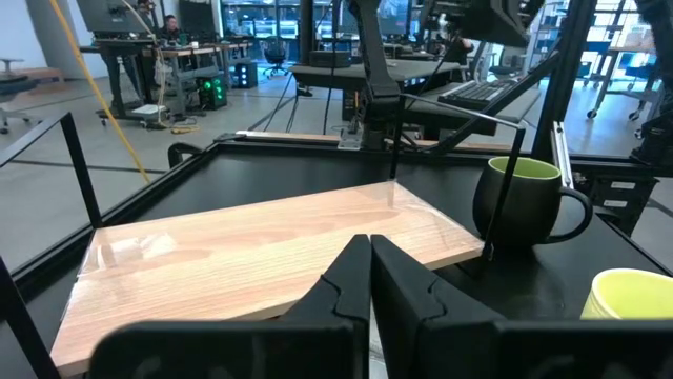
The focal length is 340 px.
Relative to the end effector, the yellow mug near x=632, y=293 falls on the right.
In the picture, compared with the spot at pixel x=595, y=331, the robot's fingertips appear higher.
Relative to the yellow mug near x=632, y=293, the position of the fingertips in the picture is higher.
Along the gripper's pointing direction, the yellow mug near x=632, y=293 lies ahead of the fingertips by 12.8 centimeters.
